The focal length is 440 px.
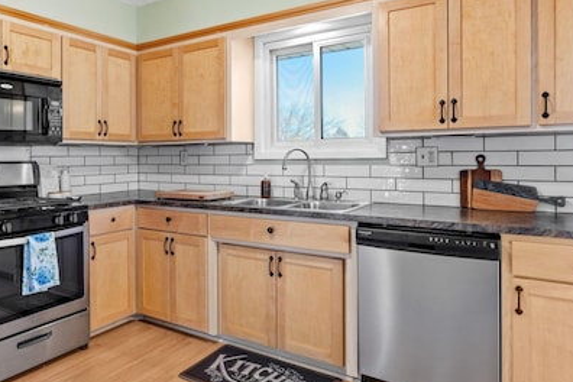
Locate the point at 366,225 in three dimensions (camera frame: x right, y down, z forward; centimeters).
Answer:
(40, 17, 237)

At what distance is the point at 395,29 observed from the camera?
2523 mm

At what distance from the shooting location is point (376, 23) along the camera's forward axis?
2.58 meters

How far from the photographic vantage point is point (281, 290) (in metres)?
2.69

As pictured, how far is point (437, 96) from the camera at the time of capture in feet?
8.01

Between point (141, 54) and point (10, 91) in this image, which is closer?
point (10, 91)

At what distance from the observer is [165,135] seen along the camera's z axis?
3.38m

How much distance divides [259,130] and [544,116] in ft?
5.96

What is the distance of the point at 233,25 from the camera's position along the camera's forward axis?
10.2 ft

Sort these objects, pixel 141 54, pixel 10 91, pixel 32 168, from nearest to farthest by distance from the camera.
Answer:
1. pixel 10 91
2. pixel 32 168
3. pixel 141 54

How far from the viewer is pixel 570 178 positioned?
2.46 metres

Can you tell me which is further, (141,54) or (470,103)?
(141,54)

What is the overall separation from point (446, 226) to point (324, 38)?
1.65m

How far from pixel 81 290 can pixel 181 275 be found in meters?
0.66

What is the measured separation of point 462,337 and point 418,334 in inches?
7.4

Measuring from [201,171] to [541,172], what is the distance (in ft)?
7.67

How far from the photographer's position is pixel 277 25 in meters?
2.95

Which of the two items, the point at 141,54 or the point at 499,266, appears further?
the point at 141,54

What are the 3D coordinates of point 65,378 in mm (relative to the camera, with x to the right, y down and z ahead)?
(-1252, 1056, 2403)

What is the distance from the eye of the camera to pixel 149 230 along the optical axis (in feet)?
10.3

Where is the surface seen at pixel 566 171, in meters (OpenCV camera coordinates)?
(1.40, -0.11, 2.47)

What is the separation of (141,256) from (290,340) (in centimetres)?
127

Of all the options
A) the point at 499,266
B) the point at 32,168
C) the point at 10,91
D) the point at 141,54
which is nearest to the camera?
the point at 499,266
